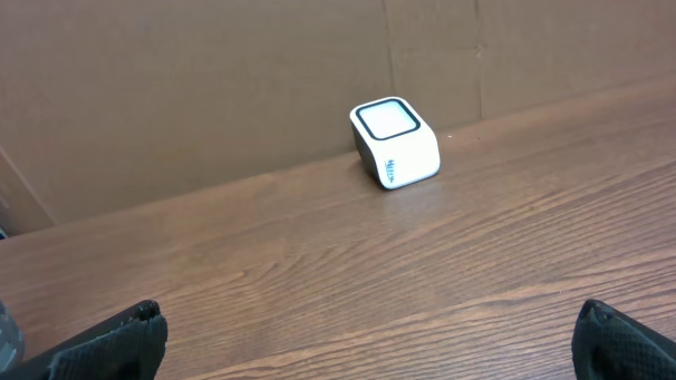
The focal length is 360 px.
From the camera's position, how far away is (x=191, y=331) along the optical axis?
1.119 feet

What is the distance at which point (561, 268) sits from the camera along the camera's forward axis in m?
0.309

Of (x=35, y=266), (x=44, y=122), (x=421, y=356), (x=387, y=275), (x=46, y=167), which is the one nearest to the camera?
(x=421, y=356)

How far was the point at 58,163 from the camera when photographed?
2.044 ft

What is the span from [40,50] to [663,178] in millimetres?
827

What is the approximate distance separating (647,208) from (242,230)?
456 millimetres

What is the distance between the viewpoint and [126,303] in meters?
0.400

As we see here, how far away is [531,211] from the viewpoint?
1.265 ft

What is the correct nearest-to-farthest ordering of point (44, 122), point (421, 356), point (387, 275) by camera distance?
point (421, 356), point (387, 275), point (44, 122)

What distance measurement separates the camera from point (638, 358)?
6.9cm

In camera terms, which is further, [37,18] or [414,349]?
[37,18]

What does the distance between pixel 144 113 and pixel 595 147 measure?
0.668m

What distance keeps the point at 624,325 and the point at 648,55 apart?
2.548ft

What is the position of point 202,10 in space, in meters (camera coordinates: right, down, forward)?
(-0.195, -0.258, 0.526)

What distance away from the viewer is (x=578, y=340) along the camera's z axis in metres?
0.089

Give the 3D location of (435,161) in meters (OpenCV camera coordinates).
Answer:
(0.132, -0.039, 0.488)

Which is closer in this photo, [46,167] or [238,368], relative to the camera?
[238,368]

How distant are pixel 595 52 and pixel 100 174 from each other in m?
0.879

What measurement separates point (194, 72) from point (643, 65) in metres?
0.769

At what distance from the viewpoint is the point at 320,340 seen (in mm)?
300

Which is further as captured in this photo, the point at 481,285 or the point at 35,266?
the point at 35,266

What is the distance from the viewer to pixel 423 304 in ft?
1.011

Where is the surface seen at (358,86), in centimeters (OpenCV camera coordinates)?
(3.4, -17.0, 59.6)
